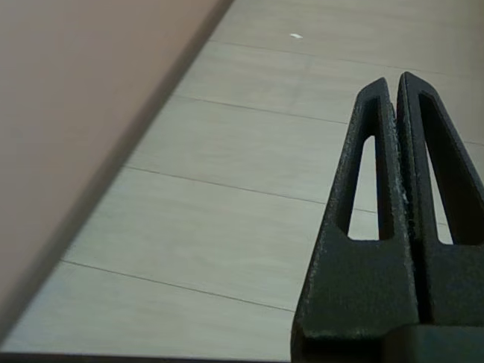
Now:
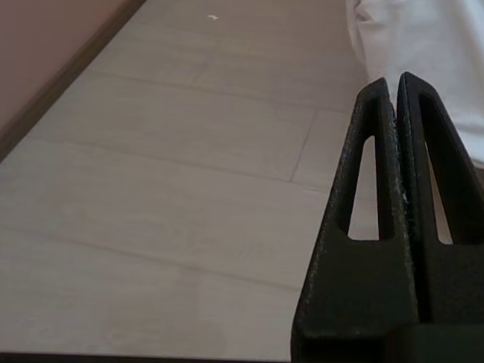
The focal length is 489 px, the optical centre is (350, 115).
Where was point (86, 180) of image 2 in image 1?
[197, 217]
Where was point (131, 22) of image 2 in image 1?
[212, 40]
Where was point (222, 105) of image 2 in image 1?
[327, 132]
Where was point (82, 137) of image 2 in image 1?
[183, 169]
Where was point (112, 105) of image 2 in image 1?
[209, 133]
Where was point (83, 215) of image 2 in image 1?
[200, 259]
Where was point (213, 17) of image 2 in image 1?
[298, 34]
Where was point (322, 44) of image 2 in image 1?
[418, 64]
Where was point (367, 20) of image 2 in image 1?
out of view
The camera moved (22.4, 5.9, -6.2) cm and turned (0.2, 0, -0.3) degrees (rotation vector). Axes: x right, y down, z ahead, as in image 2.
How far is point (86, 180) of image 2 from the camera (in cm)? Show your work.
Match in image 1: (197, 217)
Lens distortion: small
With the camera's turn undone = (197, 217) rotated by (-0.2, 0, 0.3) degrees = (196, 218)
Parallax in x = 196 - 86 = 110 px
Pixels from centre = 196 - 350 = -154 px
Depth = (focal length * move right - pixels from centre * move ahead) / parallax = (489 * 22.4 - (-154) * (-6.2)) / 110 = (10953.6 - 954.8) / 110 = 9998.8 / 110 = 90.9 cm
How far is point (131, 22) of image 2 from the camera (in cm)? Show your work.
Match in image 1: (212, 40)
Lens distortion: small
With the camera's turn undone = (212, 40) rotated by (-0.2, 0, 0.3) degrees = (212, 41)
Parallax in x = 212 - 131 = 81 px
Pixels from centre = 212 - 350 = -138 px
Depth = (focal length * move right - pixels from centre * move ahead) / parallax = (489 * 22.4 - (-138) * (-6.2)) / 81 = (10953.6 - 855.6) / 81 = 10098 / 81 = 124.7 cm
